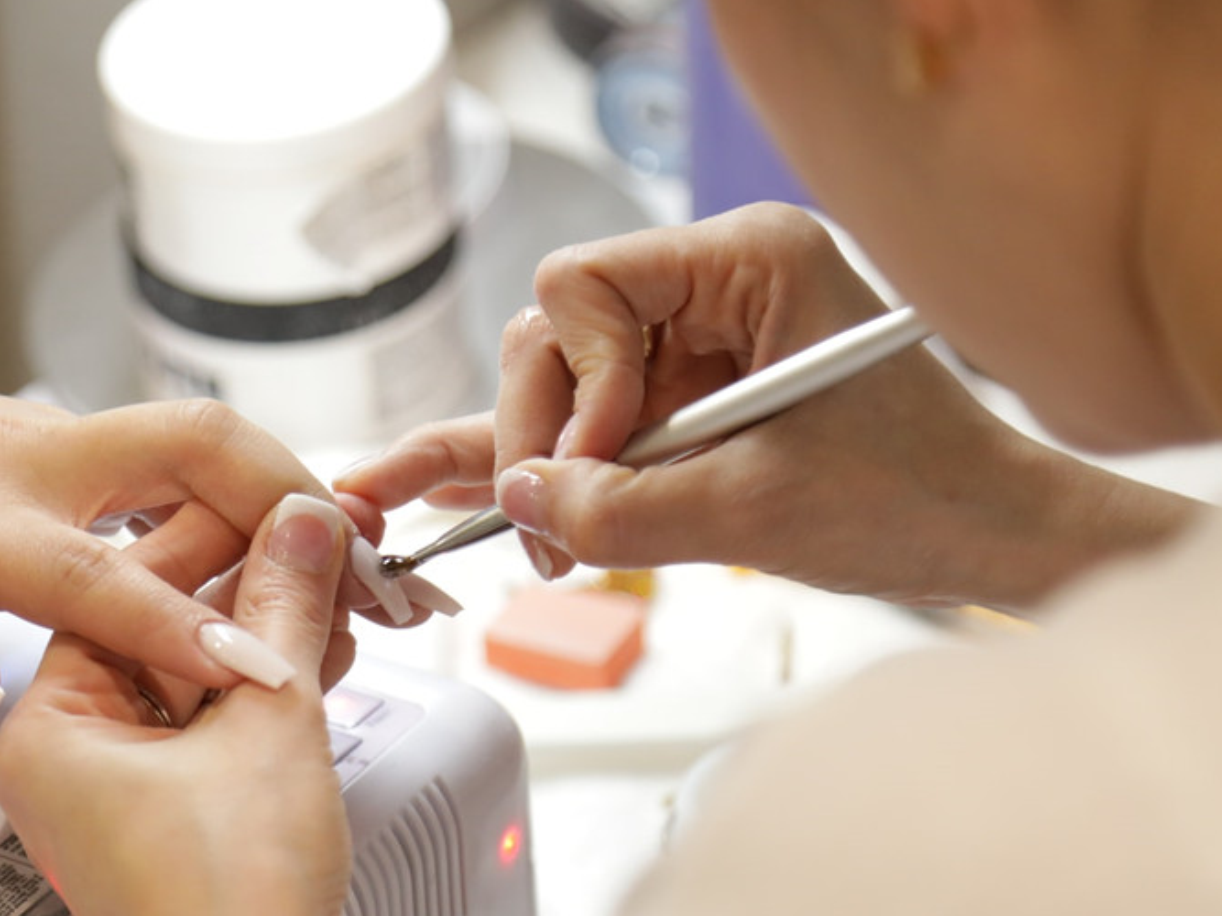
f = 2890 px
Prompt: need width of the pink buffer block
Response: Looks like 2.3 cm.

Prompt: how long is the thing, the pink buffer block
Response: Best guess, 3.6 cm.

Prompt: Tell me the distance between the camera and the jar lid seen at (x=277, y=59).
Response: Approximately 68.4 cm.

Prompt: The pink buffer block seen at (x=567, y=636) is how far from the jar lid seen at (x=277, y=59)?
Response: That's roughly 15.3 cm.

